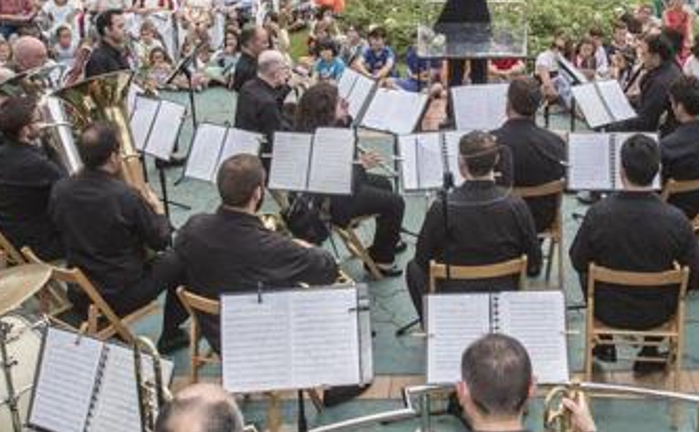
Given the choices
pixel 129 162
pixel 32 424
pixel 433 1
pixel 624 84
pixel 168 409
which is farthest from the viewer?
pixel 433 1

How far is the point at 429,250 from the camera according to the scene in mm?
5827

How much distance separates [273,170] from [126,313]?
53.7 inches

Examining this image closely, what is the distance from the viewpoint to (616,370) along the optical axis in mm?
6150

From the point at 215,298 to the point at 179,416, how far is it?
251 cm

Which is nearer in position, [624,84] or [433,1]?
[624,84]

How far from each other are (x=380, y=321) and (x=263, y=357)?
2856mm

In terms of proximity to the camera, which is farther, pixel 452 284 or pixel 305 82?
pixel 305 82

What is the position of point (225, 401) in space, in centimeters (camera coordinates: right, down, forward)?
(-40, 61, 316)

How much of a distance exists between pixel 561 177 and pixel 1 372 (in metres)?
4.02

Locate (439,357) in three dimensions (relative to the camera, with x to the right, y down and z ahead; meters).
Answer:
(0.42, 0.66, 4.38)

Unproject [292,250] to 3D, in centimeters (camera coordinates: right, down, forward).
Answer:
(-32, 20, 551)

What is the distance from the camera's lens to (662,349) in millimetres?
5671

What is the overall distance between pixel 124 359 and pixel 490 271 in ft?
7.81

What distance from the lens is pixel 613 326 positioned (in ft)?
18.6

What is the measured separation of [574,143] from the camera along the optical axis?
21.5 ft

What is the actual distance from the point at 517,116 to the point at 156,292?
2.90 m

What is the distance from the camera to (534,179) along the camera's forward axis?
695 cm

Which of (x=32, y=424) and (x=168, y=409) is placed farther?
(x=32, y=424)

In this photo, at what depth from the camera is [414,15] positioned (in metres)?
16.3

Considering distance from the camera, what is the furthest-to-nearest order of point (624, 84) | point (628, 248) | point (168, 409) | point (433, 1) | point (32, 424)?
point (433, 1) > point (624, 84) > point (628, 248) > point (32, 424) > point (168, 409)

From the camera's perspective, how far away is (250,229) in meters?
5.47

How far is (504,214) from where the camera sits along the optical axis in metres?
5.66
